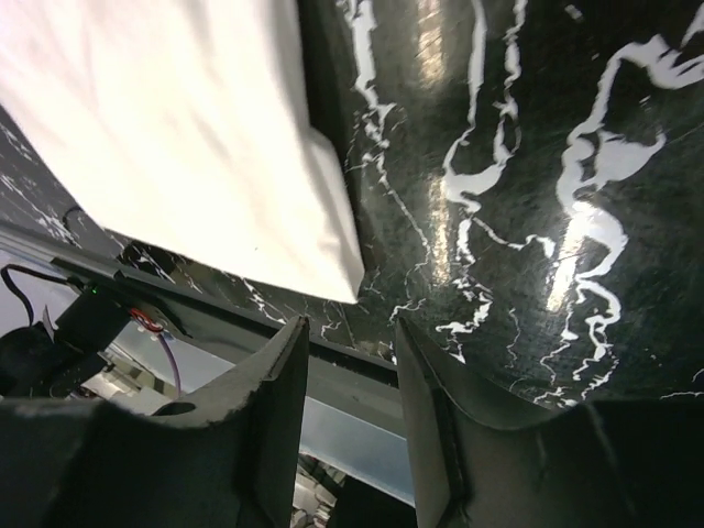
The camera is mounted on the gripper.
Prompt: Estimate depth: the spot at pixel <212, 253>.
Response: About 243 mm.

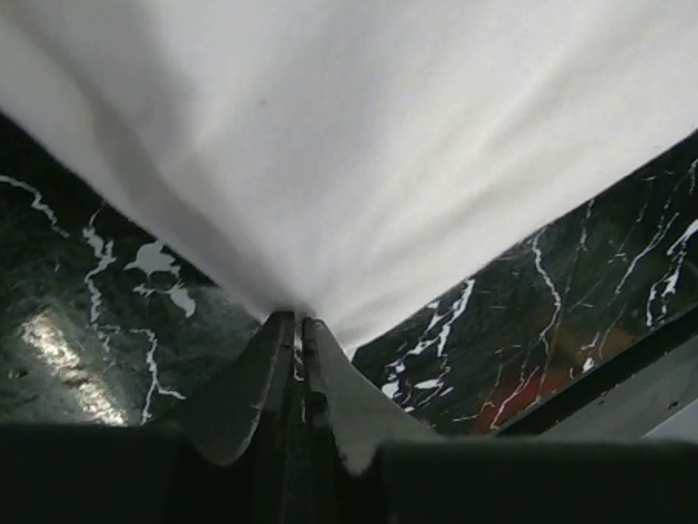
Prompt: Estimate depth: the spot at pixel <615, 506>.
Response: About 33 mm.

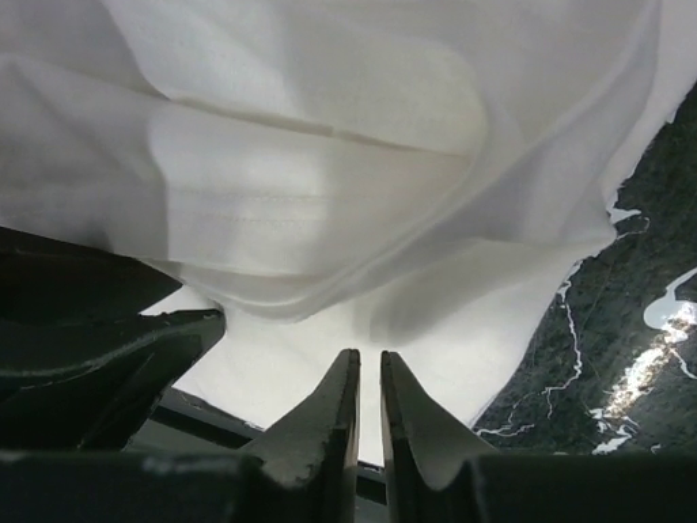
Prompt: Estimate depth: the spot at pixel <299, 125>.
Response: About 126 mm.

